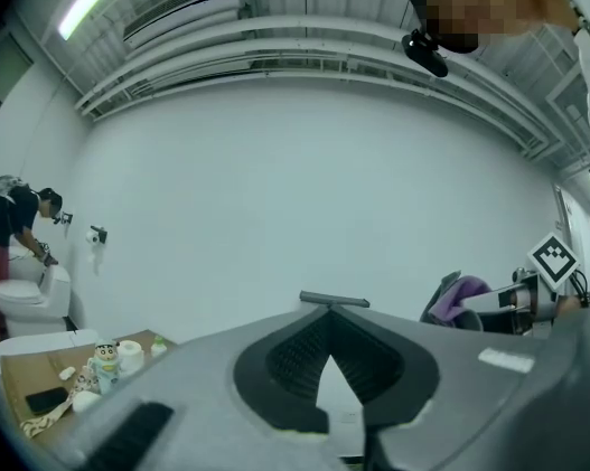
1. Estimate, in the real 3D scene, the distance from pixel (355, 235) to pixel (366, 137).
64 centimetres
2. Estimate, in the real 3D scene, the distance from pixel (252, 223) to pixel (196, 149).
72 centimetres
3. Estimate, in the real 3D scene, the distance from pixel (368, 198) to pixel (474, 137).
124 centimetres
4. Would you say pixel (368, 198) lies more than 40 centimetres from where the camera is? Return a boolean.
true
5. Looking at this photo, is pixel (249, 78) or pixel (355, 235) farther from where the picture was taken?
pixel (249, 78)
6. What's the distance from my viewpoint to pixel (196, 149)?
102 centimetres
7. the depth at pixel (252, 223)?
86 centimetres
